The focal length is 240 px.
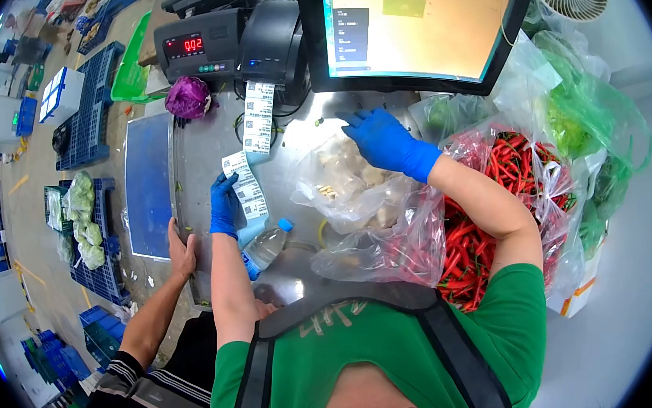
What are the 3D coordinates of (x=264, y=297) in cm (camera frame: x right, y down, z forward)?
(-16.3, 25.0, 59.0)

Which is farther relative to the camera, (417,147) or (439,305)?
(417,147)

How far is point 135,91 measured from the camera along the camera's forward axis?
109.4cm

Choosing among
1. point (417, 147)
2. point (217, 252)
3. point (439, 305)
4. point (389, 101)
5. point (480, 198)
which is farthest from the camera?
point (389, 101)

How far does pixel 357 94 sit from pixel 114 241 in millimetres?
2059

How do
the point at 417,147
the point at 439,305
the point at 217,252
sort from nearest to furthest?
the point at 439,305, the point at 417,147, the point at 217,252

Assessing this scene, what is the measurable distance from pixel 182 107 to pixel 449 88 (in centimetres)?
61.2

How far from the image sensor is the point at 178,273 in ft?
1.652

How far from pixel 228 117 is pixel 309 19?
13.01 inches

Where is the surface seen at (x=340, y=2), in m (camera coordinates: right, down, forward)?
(0.023, -0.303, 0.265)

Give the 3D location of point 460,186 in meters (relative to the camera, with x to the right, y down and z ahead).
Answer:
(0.189, -0.023, 0.298)

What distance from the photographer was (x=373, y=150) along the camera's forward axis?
357 mm

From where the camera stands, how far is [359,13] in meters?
0.285

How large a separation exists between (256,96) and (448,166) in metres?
0.386

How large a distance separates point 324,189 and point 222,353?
0.324 m

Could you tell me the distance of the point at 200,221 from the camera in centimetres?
56.2

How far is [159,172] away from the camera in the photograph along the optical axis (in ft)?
2.546

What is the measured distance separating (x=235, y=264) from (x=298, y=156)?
273 millimetres

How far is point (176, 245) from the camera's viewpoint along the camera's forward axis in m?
0.519

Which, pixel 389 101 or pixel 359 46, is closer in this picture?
pixel 359 46

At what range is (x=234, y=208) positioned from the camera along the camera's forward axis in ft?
1.729

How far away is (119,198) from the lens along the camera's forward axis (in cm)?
138.3

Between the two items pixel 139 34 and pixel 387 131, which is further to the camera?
pixel 139 34
